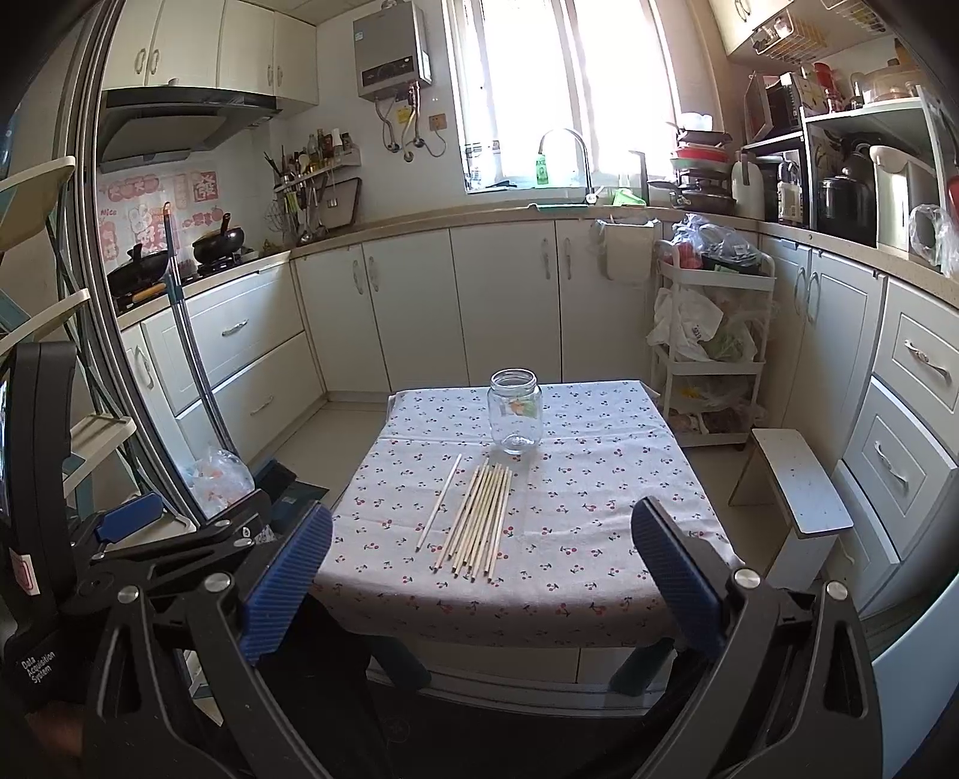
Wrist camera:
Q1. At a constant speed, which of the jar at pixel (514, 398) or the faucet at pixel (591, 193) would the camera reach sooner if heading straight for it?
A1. the jar

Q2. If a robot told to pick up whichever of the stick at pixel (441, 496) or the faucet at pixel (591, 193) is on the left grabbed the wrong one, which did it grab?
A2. the faucet

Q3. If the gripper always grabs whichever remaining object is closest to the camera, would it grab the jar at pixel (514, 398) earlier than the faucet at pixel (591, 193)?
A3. yes

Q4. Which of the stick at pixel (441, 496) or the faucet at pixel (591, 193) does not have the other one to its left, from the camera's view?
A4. the stick

